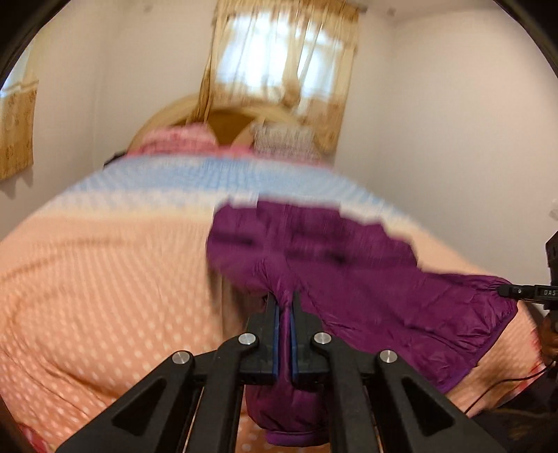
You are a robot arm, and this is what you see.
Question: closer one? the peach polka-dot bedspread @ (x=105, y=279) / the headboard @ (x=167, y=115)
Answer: The peach polka-dot bedspread.

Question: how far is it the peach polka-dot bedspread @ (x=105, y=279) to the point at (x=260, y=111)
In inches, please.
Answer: 73.8 in.

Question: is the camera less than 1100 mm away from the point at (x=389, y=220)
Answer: Yes.

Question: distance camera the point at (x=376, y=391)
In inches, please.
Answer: 2.1 in.

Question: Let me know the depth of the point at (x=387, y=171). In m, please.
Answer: 1.908 m.

